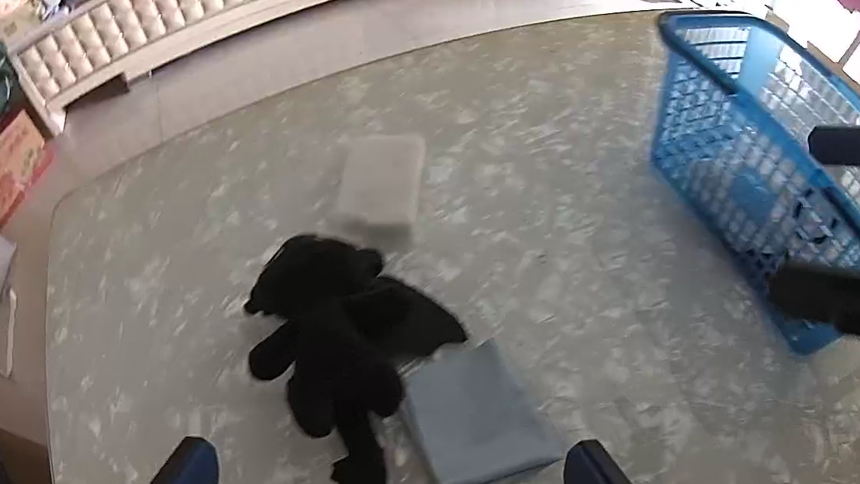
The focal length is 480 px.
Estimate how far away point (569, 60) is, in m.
0.423
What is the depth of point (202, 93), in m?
1.165
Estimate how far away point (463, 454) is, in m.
0.244
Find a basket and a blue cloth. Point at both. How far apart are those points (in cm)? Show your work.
Basket: pixel (758, 164), depth ~ 21.4 cm
Blue cloth: pixel (476, 419), depth ~ 25.3 cm
Offset in the image plane ~ 23.3 cm
Depth offset = 25.3 - 21.4 = 3.9 cm
Total distance = sqrt(offset in the image plane**2 + depth offset**2) = sqrt(23.3**2 + 3.9**2) = 23.6 cm
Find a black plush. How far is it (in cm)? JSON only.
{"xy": [342, 333], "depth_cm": 24.8}
